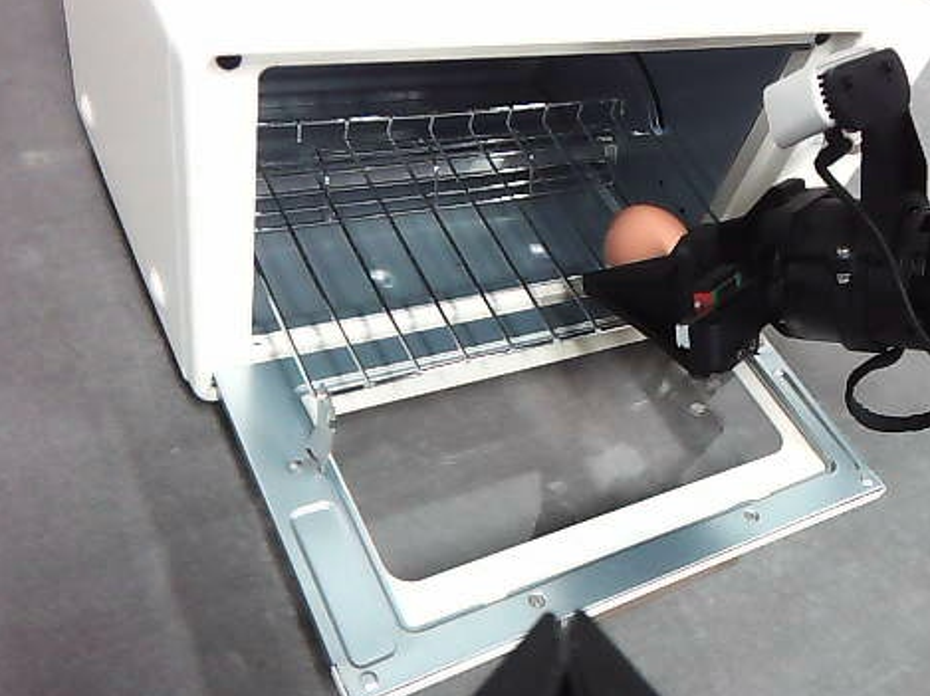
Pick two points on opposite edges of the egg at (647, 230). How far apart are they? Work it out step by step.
Physical size ≈ 4.2 cm
Opposite edges: (604, 240), (682, 223)
Size in pixels = √((682 − 604)² + (240 − 223)²) = 80 px
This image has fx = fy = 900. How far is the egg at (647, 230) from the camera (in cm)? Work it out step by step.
Distance = focal length × physical size ÷ size in pixels = 900 × 4.2 ÷ 80 = 47.2 cm
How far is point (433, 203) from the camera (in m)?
0.532
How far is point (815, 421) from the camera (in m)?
0.507
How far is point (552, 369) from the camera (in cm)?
51.3
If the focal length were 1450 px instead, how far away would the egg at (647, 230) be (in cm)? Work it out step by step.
Distance = focal length × physical size ÷ size in pixels = 1450 × 4.2 ÷ 80 = 76.1 cm
